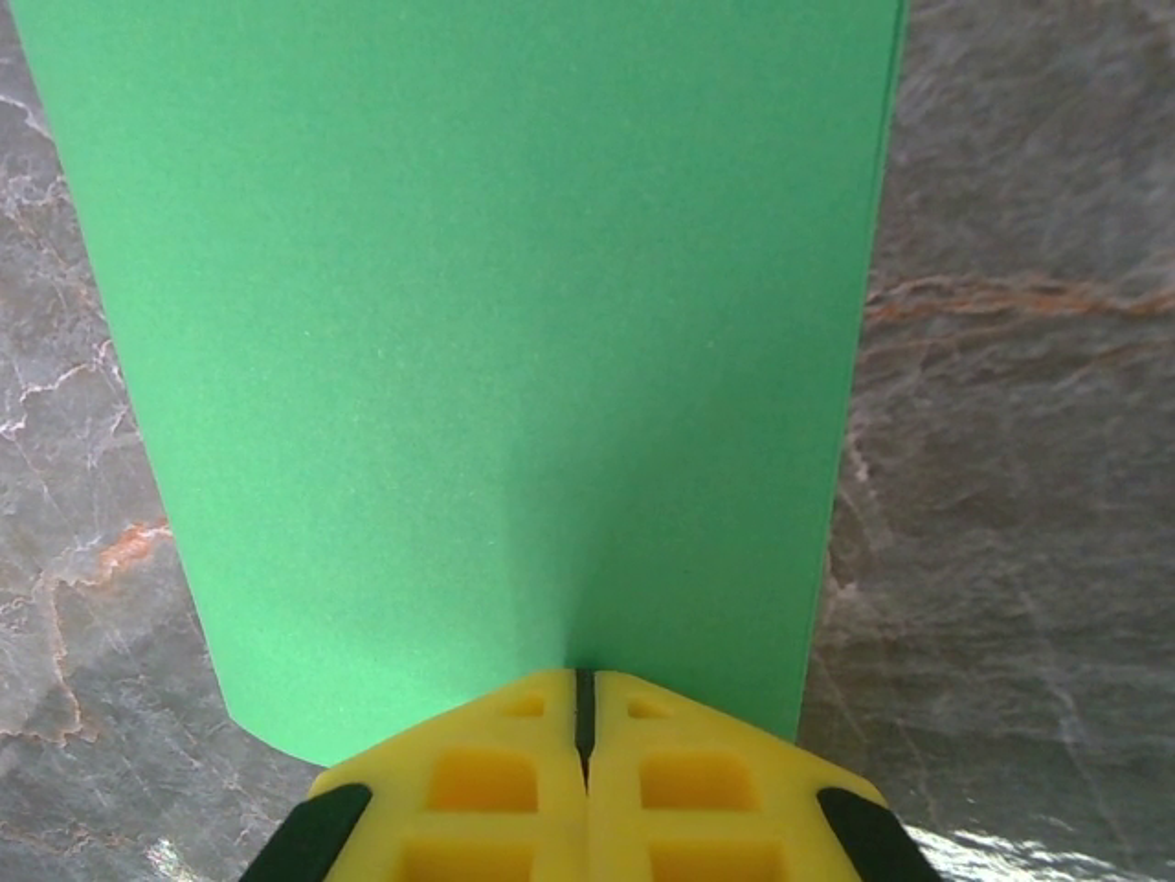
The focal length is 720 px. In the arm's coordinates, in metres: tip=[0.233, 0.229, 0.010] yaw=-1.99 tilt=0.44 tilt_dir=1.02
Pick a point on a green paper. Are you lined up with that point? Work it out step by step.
Green paper: pixel (498, 331)
Spot straight below the gripper: (597, 705)
Gap right in the picture ≈ -0.011 m
Gap up in the picture ≈ 0.049 m
Picture right, in the arm's axes = (cos(yaw), sin(yaw)) = (cos(-1.99), sin(-1.99)) = (-0.407, -0.913)
Picture up, in the arm's axes = (-sin(yaw), cos(yaw)) = (0.913, -0.407)
Move = gap right × picture right + gap up × picture up = -0.011 × (-0.407, -0.913) + 0.049 × (0.913, -0.407) = (0.049, -0.010) m
New position = tip + move = (0.233, 0.229) + (0.049, -0.010) = (0.282, 0.219) m
Distance to move = √(0.049² + (-0.010)²) = 0.050 m
Lined up (within 0.02 m)? 0.050 ≥ 0.02, so no
